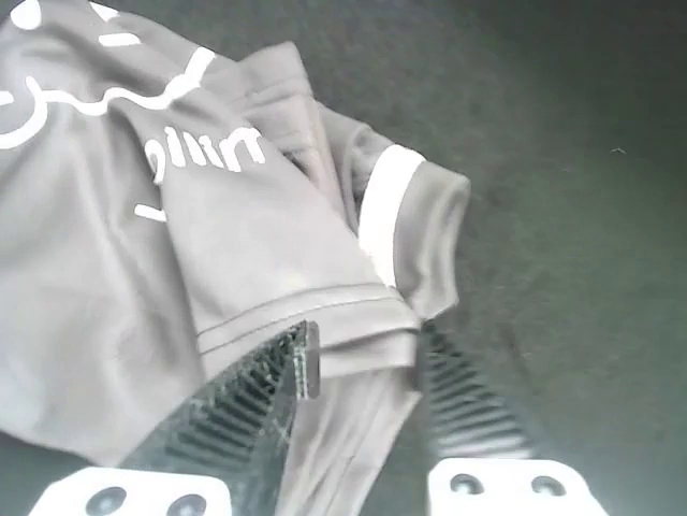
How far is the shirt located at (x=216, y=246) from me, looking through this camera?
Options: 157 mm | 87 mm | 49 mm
157 mm
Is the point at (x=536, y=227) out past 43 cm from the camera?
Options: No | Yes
No
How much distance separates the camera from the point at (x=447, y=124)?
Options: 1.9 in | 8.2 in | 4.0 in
8.2 in
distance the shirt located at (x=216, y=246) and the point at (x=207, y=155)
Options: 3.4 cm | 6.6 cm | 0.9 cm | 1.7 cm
3.4 cm
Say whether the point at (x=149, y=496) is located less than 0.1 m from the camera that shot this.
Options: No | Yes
Yes
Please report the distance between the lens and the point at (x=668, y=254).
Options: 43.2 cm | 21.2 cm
21.2 cm
